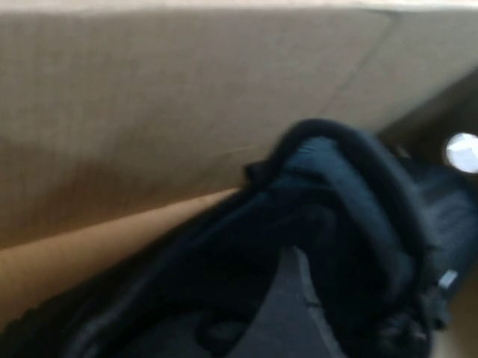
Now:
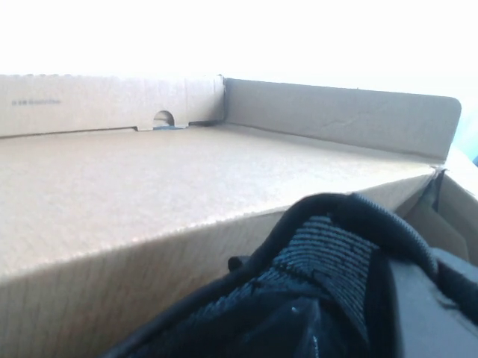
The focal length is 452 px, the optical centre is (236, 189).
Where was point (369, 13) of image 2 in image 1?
out of view
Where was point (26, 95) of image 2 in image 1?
out of view
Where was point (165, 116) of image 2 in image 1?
out of view
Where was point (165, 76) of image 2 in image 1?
out of view
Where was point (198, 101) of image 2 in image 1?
out of view
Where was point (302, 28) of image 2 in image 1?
out of view
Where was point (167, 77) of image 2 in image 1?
out of view
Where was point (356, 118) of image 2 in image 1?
out of view
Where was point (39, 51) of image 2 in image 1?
out of view
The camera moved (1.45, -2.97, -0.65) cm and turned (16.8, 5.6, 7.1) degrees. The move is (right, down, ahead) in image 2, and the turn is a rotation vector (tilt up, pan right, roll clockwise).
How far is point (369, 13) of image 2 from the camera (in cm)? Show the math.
In image 1: out of view, so can't triangulate
Estimated depth ≈ 44.7 cm
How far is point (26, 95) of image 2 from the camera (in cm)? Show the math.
In image 1: out of view, so can't triangulate
Estimated depth ≈ 28.2 cm
